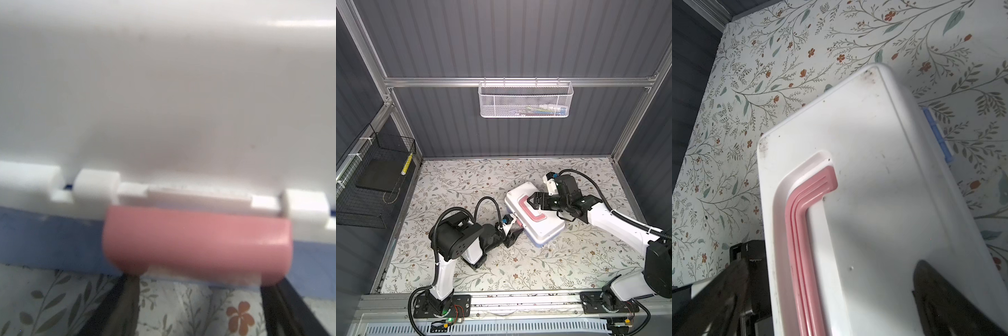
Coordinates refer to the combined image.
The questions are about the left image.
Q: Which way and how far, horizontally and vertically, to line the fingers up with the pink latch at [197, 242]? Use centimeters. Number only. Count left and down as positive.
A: [0.0, -4.1]
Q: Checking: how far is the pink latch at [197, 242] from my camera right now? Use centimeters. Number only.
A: 5.8
